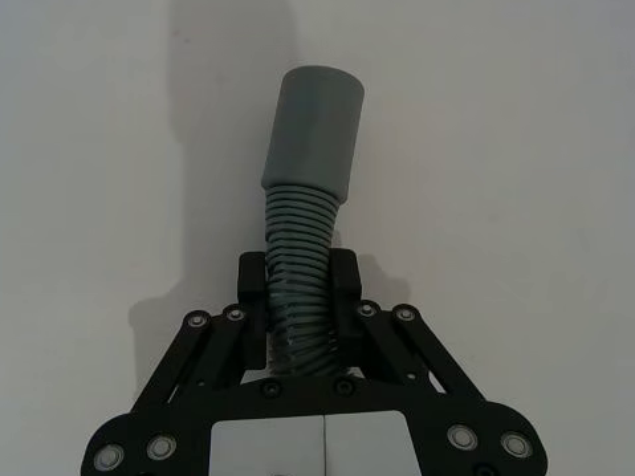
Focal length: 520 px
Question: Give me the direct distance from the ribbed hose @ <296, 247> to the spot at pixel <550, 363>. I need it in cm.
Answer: 10

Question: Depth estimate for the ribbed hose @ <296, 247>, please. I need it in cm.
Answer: 16

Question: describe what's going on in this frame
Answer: A black two-finger gripper is holding a grey-green ribbed hose between its jaws, with the hose's smooth cuff end pointing away from the gripper. The background is a plain, pale surface with soft shadows on it. Nothing else is nearby.

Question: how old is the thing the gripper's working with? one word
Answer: Unknown

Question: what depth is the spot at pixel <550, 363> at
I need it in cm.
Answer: 20

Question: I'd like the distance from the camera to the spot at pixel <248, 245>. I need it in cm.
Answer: 19

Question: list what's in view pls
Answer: A black gripper, a grey-green ribbed hose with a smooth end cuff, and a plain pale surface behind them.

